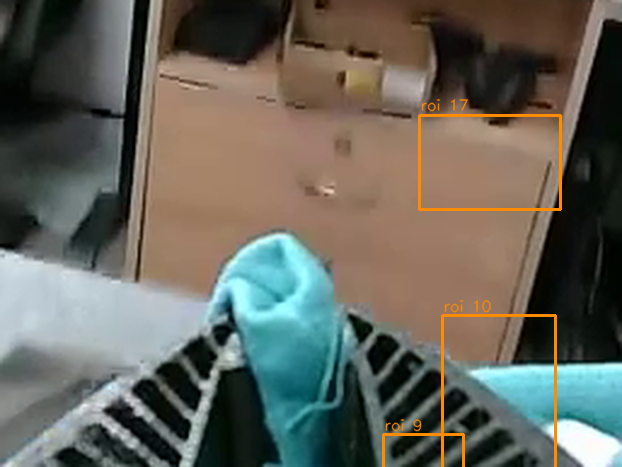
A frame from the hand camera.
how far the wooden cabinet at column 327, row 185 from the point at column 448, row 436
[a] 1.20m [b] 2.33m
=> a
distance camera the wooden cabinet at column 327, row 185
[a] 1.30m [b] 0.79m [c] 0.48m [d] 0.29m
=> a
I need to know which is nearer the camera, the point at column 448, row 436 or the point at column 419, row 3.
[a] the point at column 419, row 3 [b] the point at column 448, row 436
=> b
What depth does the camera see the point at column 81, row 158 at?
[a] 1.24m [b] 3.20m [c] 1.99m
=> c
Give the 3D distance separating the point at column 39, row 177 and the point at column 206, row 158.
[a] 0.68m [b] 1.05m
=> a
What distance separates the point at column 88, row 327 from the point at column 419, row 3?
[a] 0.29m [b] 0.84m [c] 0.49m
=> b
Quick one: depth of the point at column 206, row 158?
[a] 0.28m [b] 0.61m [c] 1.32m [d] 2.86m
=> c
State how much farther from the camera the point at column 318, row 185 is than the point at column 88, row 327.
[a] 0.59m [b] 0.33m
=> a
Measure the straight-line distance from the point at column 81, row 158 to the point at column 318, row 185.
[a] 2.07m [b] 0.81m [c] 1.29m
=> b
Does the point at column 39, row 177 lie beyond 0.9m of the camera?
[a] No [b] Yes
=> b
